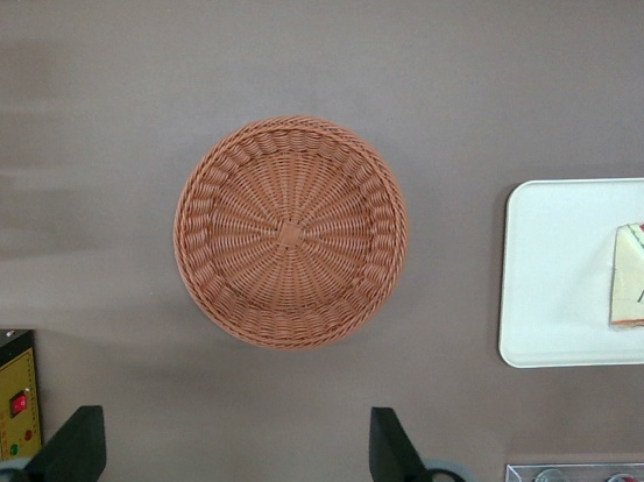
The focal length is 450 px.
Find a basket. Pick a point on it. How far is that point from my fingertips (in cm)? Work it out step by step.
Where the fingertips would meet: pixel (241, 413), depth ≈ 16.3 cm
Basket: pixel (290, 233), depth ≈ 60.8 cm
Ahead = object depth - fingertip depth = 60.8 - 16.3 = 44.5 cm
Right of the fingertips ≈ 3.4 cm
Down from the fingertips ≈ -10.0 cm
Straight-line distance = √(ahead² + right² + down²) = √(44.5² + 3.4² + (-10.0)²) = 45.7 cm
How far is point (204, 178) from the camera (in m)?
0.560
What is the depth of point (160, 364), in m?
0.650
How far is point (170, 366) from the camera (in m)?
0.650
